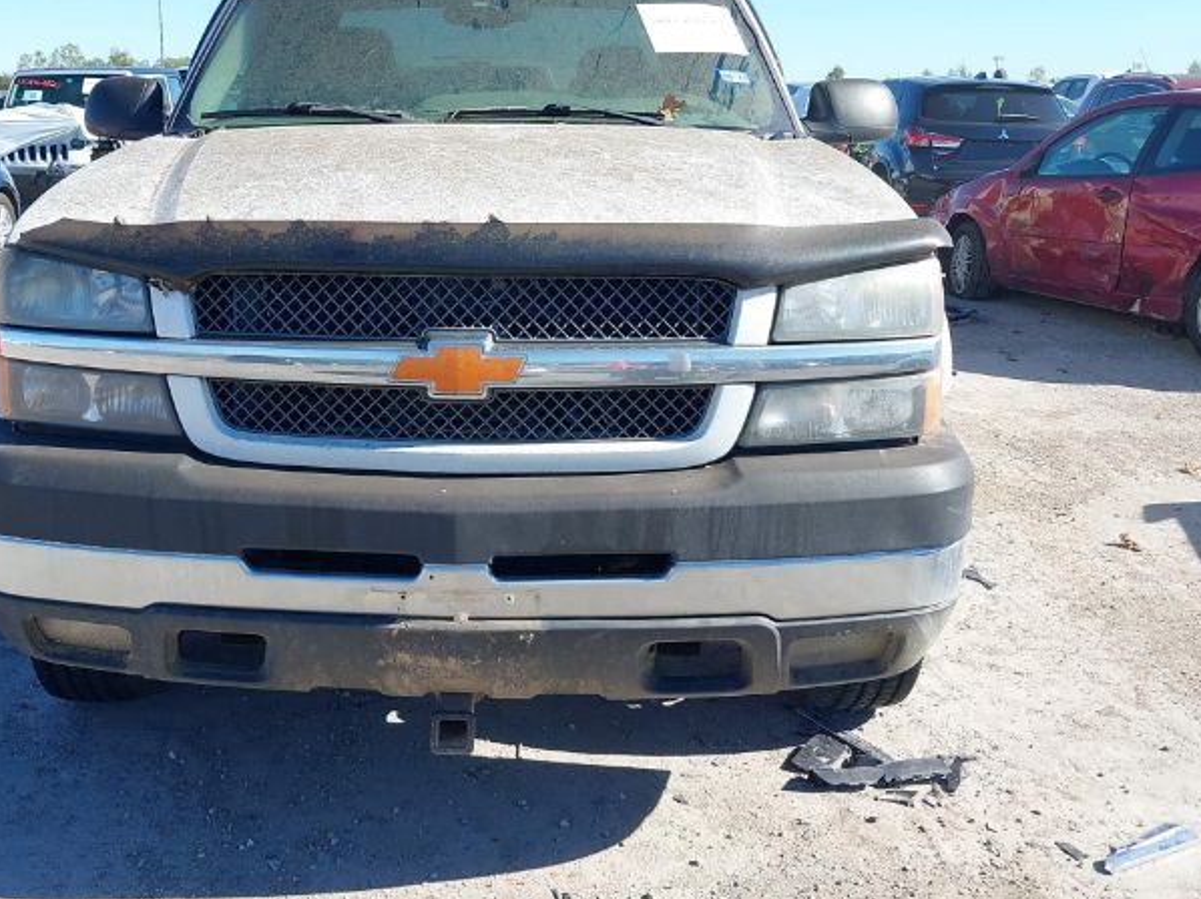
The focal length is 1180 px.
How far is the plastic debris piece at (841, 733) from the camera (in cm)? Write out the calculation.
Edge pixels: (795, 709), (890, 759)
Actual size ≈ 27.4 cm
Size in pixels = sqrt((890 - 795)^2 + (759 - 709)^2) = 107 px
Depth = focal length * actual size / size in pixels = 1180 * 27.4 / 107 = 302.2 cm
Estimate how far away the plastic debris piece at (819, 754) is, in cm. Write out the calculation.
Edge pixels: (787, 759), (851, 750)
Actual size ≈ 16.3 cm
Size in pixels = sqrt((851 - 787)^2 + (759 - 750)^2) = 65 px
Depth = focal length * actual size / size in pixels = 1180 * 16.3 / 65 = 295.9 cm
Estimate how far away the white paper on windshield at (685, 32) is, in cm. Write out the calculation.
Edge pixels: (643, 28), (739, 29)
Actual size ≈ 30.8 cm
Size in pixels = sqrt((739 - 643)^2 + (29 - 28)^2) = 96 px
Depth = focal length * actual size / size in pixels = 1180 * 30.8 / 96 = 378.6 cm
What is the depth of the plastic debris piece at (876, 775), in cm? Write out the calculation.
Edge pixels: (808, 774), (961, 774)
Actual size ≈ 37.4 cm
Size in pixels = 961 - 808 = 153 px
Depth = focal length * actual size / size in pixels = 1180 * 37.4 / 153 = 288.4 cm
